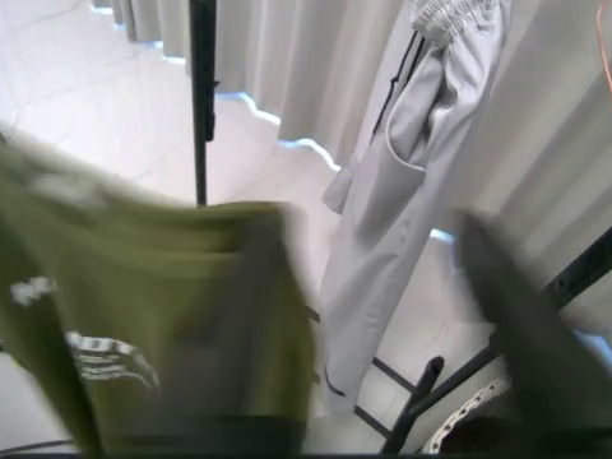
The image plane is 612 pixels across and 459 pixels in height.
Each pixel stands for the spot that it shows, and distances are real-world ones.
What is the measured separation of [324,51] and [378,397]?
1083mm

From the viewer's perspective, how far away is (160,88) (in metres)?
1.73

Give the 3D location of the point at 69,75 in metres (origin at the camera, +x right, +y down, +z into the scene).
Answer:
(-0.928, -0.607, 1.676)

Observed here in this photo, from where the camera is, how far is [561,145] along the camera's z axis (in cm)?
101.1

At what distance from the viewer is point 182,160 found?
149.3 centimetres

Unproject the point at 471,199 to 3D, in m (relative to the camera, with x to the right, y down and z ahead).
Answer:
(0.528, -0.097, 1.284)

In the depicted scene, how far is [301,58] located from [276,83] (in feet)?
0.83

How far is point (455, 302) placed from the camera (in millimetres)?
1303

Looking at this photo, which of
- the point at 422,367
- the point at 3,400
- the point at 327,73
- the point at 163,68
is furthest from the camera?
the point at 163,68

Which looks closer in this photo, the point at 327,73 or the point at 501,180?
the point at 501,180

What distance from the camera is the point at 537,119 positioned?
1021 millimetres

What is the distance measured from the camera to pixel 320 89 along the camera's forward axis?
148.0cm

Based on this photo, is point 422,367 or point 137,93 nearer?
point 422,367

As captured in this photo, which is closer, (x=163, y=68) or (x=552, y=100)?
(x=552, y=100)

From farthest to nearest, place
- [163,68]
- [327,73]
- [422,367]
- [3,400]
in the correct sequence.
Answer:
[163,68]
[327,73]
[422,367]
[3,400]

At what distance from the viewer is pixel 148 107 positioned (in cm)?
163.8

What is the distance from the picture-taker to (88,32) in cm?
189.8

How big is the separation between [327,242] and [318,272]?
12.3 cm

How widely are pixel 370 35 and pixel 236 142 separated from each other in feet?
2.11

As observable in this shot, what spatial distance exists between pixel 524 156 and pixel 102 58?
66.98 inches

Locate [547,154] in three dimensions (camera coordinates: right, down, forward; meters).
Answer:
(0.640, -0.198, 1.045)

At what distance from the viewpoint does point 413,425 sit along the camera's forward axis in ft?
3.35

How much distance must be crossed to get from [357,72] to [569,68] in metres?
0.62
